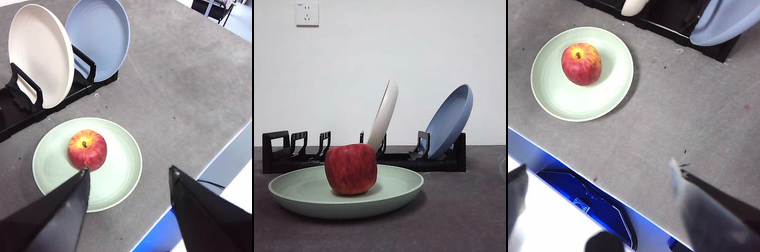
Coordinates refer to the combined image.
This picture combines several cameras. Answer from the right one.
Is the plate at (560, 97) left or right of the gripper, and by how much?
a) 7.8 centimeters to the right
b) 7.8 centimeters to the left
b) 7.8 centimeters to the left
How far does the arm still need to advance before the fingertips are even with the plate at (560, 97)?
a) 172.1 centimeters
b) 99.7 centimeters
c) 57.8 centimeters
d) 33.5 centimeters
d) 33.5 centimeters
